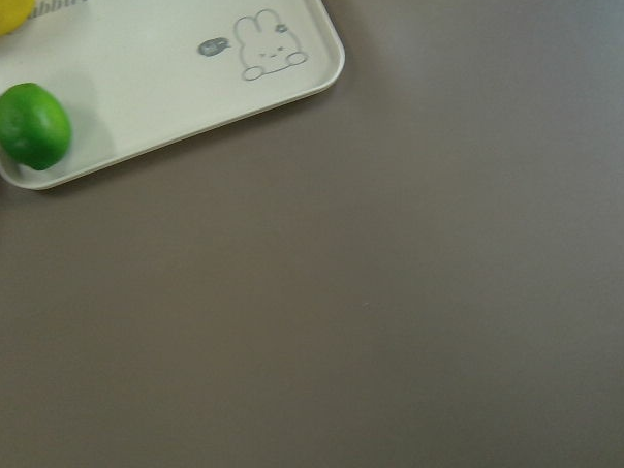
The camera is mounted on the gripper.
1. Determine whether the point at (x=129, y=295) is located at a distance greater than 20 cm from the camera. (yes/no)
Yes
